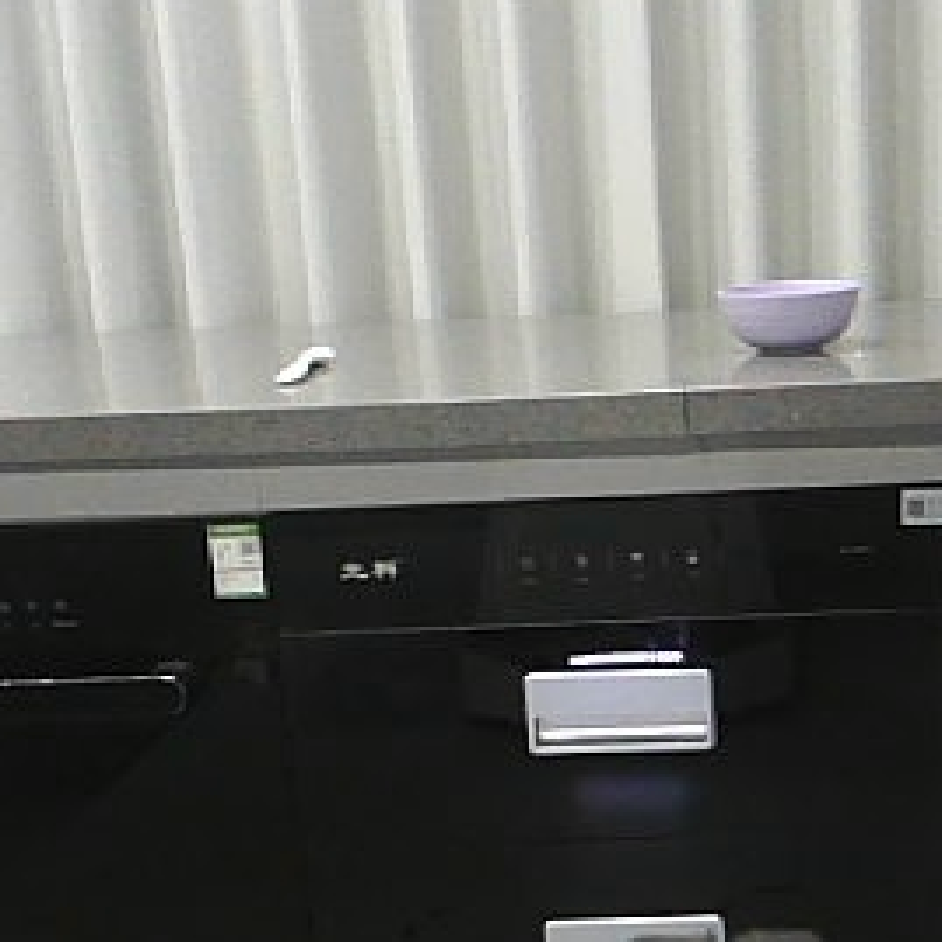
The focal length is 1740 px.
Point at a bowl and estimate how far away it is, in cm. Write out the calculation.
Pixel: (786, 316)
Endpoints: (726, 316), (849, 316)
Size in the image = 849 - 726 = 123 px
Physical size ≈ 10.9 cm
Depth = focal length * physical size / size in the image = 1740 * 10.9 / 123 = 154.2 cm
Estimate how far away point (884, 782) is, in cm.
151.3
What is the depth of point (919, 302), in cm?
193.6
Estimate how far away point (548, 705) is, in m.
1.502
